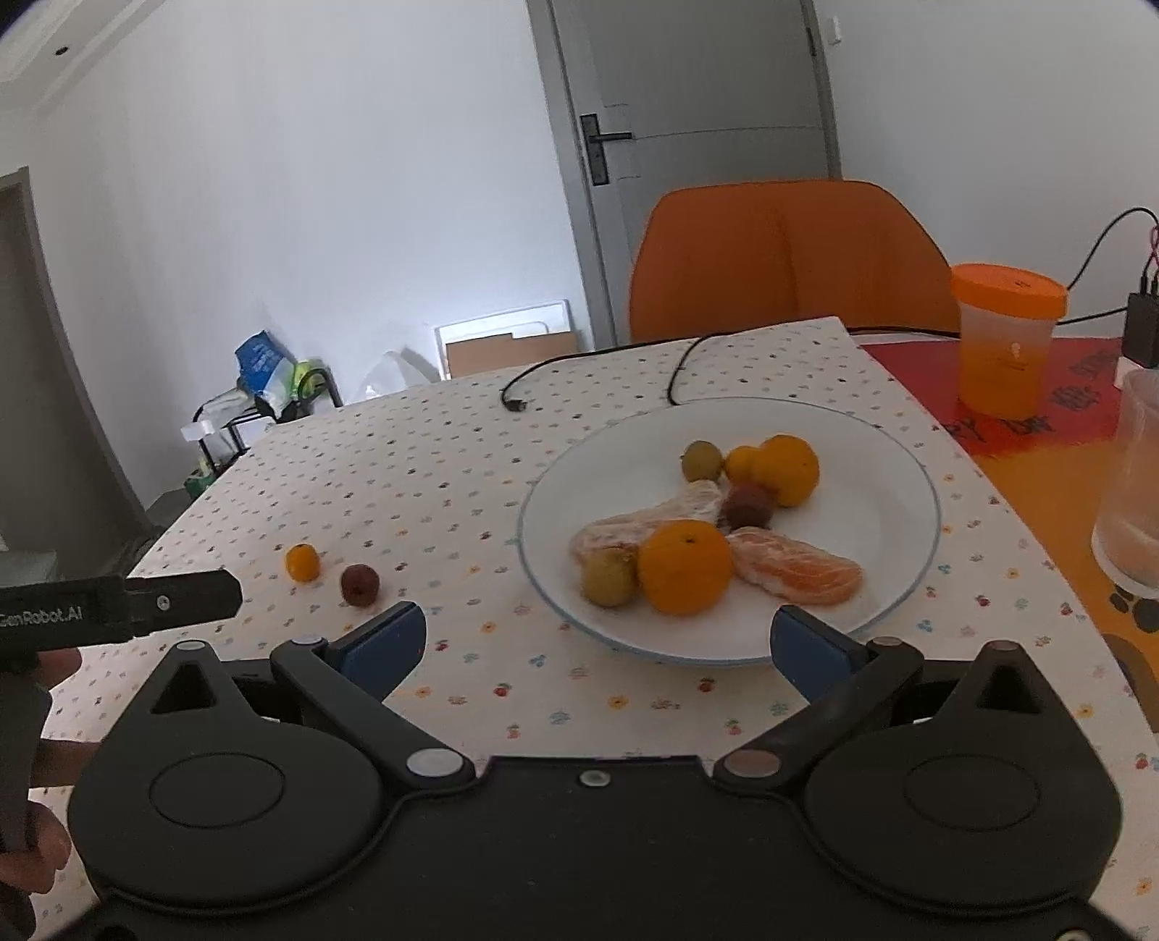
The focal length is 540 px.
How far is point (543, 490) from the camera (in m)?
0.291
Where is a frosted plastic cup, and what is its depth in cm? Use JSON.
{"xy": [1012, 308], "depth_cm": 28.2}
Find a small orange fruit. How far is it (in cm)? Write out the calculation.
Location: (686, 560)
Edges: (637, 567), (732, 567)
Span in the image = 732 − 637 = 95 px
Physical span ≈ 4.1 cm
Distance = focal length × physical span ÷ span in the image = 540 × 4.1 ÷ 95 = 23.3 cm
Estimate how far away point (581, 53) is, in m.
1.256
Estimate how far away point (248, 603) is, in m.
0.307
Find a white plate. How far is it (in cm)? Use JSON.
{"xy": [875, 511], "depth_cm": 25.1}
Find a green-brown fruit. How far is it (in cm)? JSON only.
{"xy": [702, 462], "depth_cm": 31.0}
